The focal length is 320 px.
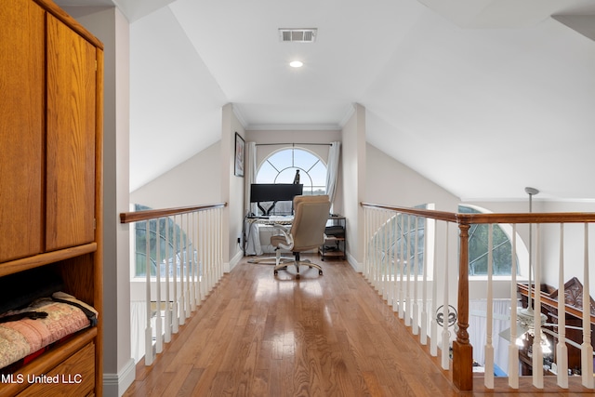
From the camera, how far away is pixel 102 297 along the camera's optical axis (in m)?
1.45

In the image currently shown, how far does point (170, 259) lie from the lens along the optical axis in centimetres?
759

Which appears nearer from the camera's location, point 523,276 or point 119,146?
point 119,146

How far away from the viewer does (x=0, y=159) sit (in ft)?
2.95

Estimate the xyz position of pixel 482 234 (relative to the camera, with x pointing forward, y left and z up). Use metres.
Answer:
(7.16, -4.07, -0.80)

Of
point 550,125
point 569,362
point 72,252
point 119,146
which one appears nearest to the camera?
point 72,252

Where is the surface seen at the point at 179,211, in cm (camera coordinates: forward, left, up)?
(247, 90, -10)

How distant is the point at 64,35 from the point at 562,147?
415 cm

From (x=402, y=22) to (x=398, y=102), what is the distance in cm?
158

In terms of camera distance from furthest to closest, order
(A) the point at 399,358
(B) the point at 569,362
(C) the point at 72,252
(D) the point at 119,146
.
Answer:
(B) the point at 569,362 > (A) the point at 399,358 > (D) the point at 119,146 > (C) the point at 72,252

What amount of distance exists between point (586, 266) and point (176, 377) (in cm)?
225

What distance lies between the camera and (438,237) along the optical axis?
6.51 metres

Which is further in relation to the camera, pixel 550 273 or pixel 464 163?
pixel 550 273

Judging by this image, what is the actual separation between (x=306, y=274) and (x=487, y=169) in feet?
9.89

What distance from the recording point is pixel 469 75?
295 centimetres

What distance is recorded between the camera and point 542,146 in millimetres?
3498

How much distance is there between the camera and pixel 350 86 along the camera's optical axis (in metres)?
3.99

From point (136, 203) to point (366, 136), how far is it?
14.7ft

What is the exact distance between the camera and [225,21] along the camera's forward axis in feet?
8.44

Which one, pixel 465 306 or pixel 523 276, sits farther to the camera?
pixel 523 276

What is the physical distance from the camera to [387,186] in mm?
6332

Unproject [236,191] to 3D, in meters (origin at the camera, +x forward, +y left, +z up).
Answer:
(5.14, 0.96, 0.10)

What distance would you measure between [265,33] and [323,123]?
3.28 m
